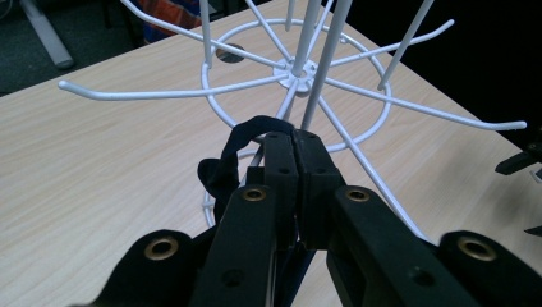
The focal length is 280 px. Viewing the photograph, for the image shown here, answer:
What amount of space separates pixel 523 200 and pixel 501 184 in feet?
0.103

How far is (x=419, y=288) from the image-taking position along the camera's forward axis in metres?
0.048

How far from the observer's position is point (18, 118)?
13.23 inches

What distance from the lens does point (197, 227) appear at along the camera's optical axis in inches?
11.72

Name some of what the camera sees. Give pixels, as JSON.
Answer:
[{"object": "black cloth", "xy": [224, 168]}]

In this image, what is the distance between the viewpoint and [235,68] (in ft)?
1.430

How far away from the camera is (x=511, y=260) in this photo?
0.184ft

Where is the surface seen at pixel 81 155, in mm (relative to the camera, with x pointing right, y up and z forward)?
(-222, -2, 322)

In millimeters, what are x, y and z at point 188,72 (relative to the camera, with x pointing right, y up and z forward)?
(-124, 123, 417)

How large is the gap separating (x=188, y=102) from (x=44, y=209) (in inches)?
7.98

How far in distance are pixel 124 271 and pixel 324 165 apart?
62mm

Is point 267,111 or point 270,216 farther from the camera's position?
point 267,111

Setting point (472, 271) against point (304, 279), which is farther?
point (304, 279)

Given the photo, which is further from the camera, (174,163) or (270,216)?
(174,163)

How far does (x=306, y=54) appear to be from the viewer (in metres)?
0.140

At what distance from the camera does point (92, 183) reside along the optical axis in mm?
307

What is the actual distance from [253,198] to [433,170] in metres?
0.390

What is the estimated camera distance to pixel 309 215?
0.285 feet
